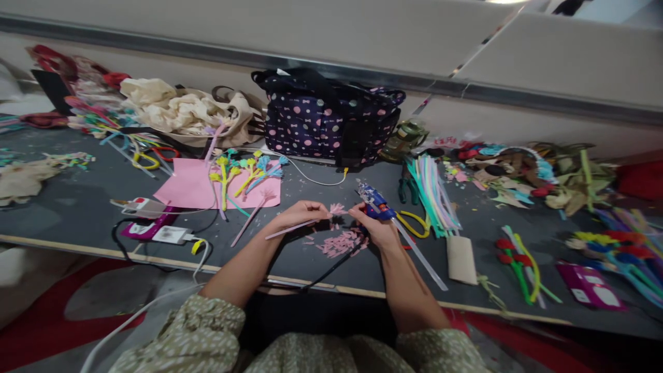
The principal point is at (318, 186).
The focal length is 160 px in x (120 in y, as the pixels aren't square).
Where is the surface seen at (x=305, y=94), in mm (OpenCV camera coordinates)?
(-29, -276, 369)

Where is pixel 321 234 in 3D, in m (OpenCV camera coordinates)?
(0.008, 0.153, 0.389)

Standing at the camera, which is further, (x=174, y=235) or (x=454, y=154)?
(x=454, y=154)

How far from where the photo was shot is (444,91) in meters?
0.401

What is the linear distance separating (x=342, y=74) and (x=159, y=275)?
1492 mm

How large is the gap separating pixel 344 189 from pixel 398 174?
0.679 ft

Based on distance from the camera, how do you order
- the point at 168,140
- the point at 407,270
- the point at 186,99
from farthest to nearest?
the point at 168,140 > the point at 186,99 > the point at 407,270

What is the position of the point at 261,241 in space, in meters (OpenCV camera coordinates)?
(-0.108, 0.138, 0.311)

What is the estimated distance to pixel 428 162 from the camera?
0.522m

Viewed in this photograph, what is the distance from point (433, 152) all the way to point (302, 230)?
0.554m

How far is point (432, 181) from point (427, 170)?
0.052 metres

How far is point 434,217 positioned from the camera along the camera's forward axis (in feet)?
1.390

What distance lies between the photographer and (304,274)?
0.339m

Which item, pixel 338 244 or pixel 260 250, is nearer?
pixel 260 250

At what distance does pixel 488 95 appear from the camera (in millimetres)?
396

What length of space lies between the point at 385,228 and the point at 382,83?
47.0cm

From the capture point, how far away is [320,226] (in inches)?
15.93

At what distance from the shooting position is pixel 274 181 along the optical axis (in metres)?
0.475

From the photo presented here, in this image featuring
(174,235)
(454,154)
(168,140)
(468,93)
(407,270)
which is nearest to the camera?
(407,270)

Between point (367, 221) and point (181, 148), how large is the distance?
0.628 metres

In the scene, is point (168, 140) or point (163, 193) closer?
point (163, 193)

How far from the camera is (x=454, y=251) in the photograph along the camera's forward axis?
0.380 m

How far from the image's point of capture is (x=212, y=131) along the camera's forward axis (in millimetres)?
453
